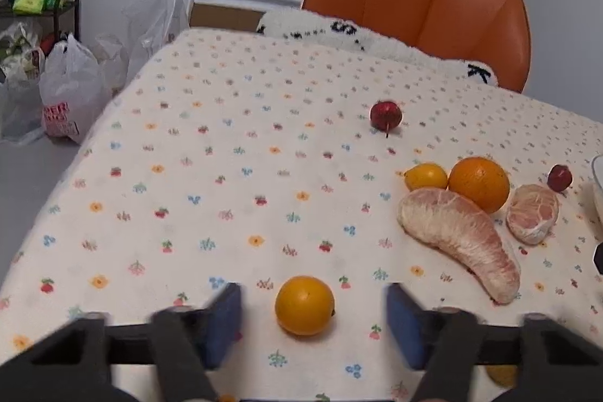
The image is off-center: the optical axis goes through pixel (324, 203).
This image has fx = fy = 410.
### What is the camera-relative position of the small yellow citrus, in cm, with the axes x right, y down, z forward?
(7.2, -1.2, 26.3)

